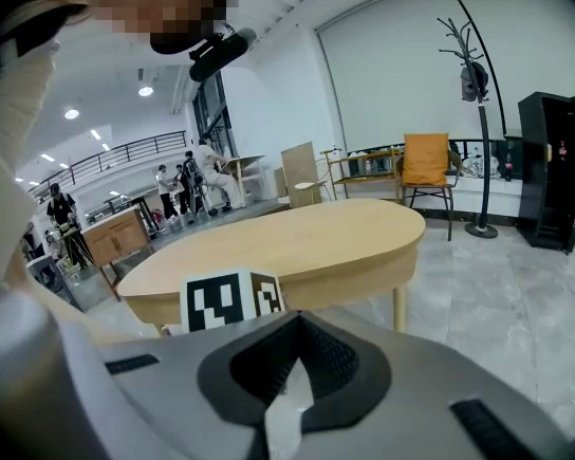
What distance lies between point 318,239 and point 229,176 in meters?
2.50

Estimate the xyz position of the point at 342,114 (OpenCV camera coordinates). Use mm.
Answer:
(652, -1407, 1630)

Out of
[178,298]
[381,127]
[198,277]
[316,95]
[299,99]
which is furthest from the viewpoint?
[299,99]

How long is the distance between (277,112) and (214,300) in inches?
106.77

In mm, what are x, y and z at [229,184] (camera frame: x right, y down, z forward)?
(-932, -731, 2470)

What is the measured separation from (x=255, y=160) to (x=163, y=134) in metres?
6.03

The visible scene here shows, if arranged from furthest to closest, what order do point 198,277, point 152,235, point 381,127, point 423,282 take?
1. point 152,235
2. point 381,127
3. point 423,282
4. point 198,277

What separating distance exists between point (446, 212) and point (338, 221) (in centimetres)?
147.1

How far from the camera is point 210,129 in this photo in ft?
14.60

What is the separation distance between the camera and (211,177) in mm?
2340

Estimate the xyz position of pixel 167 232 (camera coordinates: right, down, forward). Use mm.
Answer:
(-1875, 26, 2201)

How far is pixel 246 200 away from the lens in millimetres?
2619

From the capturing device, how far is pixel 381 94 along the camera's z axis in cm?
121.7

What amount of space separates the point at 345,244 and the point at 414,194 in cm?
142.6

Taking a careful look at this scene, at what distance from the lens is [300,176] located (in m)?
2.24

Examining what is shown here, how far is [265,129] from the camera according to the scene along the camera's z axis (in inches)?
95.82

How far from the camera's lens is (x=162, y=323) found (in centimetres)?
33.9

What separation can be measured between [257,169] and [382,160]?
2167 millimetres

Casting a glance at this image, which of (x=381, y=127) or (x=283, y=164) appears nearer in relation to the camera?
(x=381, y=127)

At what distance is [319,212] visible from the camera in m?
0.59

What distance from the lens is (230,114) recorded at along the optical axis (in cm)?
301.6

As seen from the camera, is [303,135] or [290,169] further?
[290,169]

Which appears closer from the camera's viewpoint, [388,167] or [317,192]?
[388,167]
